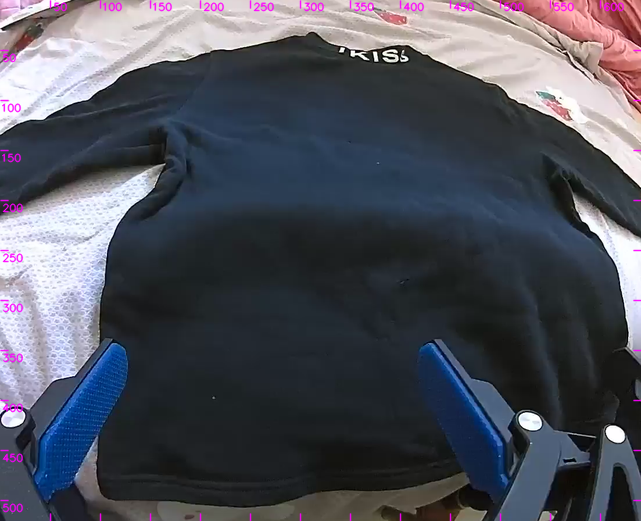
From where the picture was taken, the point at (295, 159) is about 10.7 inches away.
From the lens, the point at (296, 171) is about 10.3 inches away.
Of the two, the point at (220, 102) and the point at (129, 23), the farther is the point at (129, 23).
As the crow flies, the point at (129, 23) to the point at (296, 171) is 15.2 inches.
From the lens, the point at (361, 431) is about 7.6 inches away.
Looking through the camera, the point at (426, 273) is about 9.1 inches away.
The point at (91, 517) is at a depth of 6.4 inches.
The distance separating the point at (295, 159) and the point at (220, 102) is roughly 3.9 inches.
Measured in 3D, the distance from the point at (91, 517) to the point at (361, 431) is 7.7 inches.
